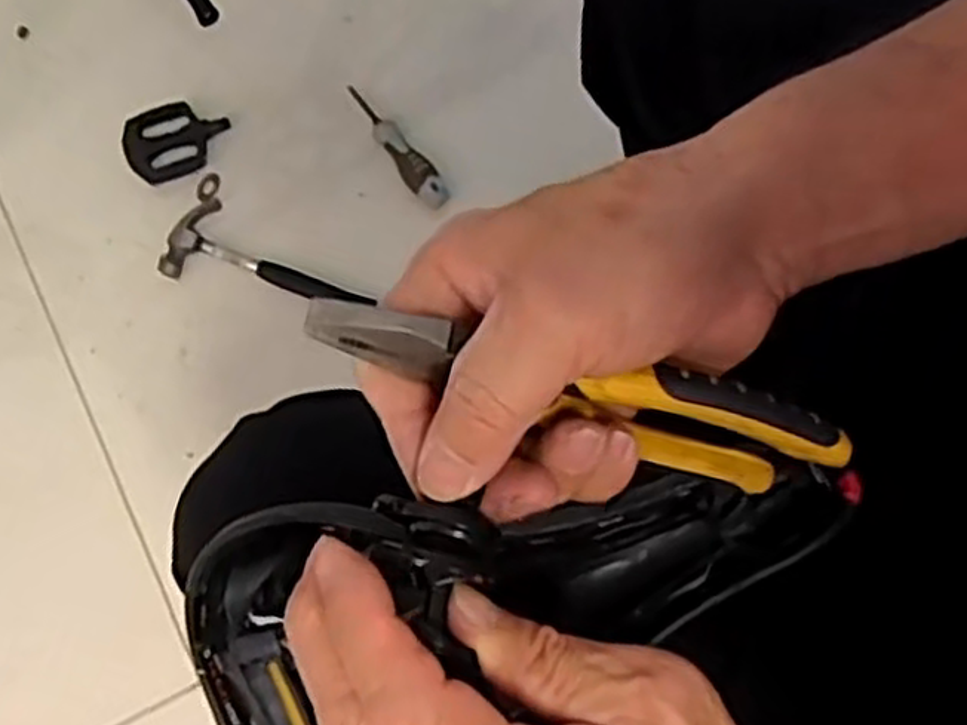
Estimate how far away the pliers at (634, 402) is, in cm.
30.2
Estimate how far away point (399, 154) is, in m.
1.06
